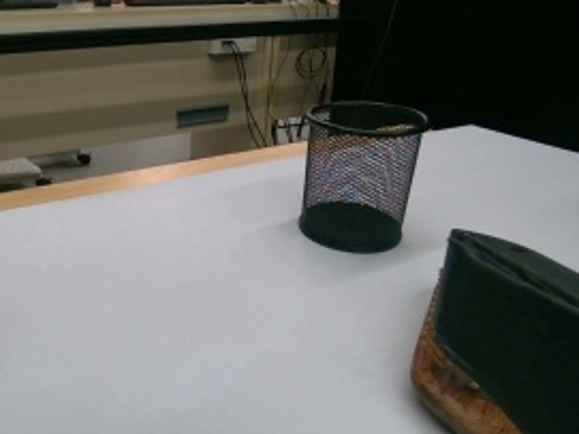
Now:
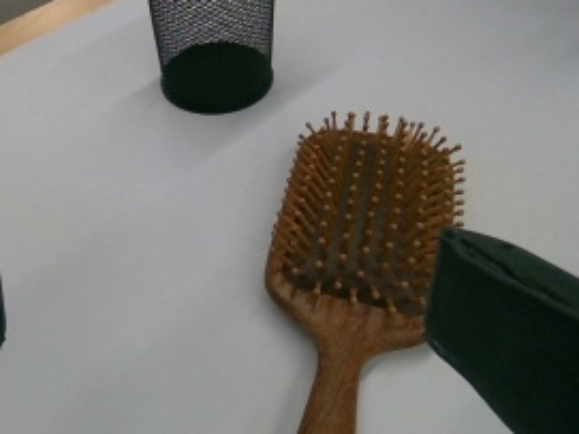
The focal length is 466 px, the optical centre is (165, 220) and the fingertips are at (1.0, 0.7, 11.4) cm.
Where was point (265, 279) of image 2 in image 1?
[412, 377]
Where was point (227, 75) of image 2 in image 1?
[363, 224]
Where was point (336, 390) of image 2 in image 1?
out of view
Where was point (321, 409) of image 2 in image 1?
out of view
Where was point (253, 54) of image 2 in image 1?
[388, 214]
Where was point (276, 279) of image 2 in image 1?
[425, 375]
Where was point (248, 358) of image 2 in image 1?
out of view
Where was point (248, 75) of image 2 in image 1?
[382, 228]
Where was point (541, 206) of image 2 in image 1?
out of view
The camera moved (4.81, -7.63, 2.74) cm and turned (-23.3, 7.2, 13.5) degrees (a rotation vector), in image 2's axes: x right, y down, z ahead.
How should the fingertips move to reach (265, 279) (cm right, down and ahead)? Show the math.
In image 1: (412, 377)
Lens distortion: small
Without the rotation = (412, 377) rotated by (23.3, -7.2, -13.5) degrees = (341, 130)
Disparity in y = 130 - 279 = -149 px
Pixels from centre = 130 - 220 = -90 px
Depth = (focal length × move down - pixels from centre × move ahead) / disparity = (466 × (-7.63) - (-90) × 2.74) / (-149) = (-3555.58 - (-246.6)) / (-149) = -3308.98 / (-149) = 22.2 cm
Right of the camera = (x - centre x) × depth / focal length = (265 - 165) × 22.2 / 466 = 4.8 cm
Down from the camera = (y - centre y) × depth / focal length = (279 - 220) × 22.2 / 466 = 2.8 cm
From the fingertips = (right, down, depth) - fingertips = (4.8, 2.8, 22.2) - (1.0, 0.7, 11.4) = (3.8, 2.1, 10.8) cm
If I closed now, would that point be between the fingertips? no
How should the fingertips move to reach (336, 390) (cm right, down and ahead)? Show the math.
In image 1: out of view, so can't triangulate
Depth ≈ 18.3 cm
Right of the camera = (x - centre x) × depth / focal length = (336 - 165) × 18.3 / 466 = 6.7 cm
Down from the camera = (y - centre y) × depth / focal length = (390 - 220) × 18.3 / 466 = 6.7 cm
From the fingertips = (right, down, depth) - fingertips = (6.7, 6.7, 18.3) - (1.0, 0.7, 11.4) = (5.7, 6.0, 6.9) cm
If I closed now, would that point be between the fingertips? no
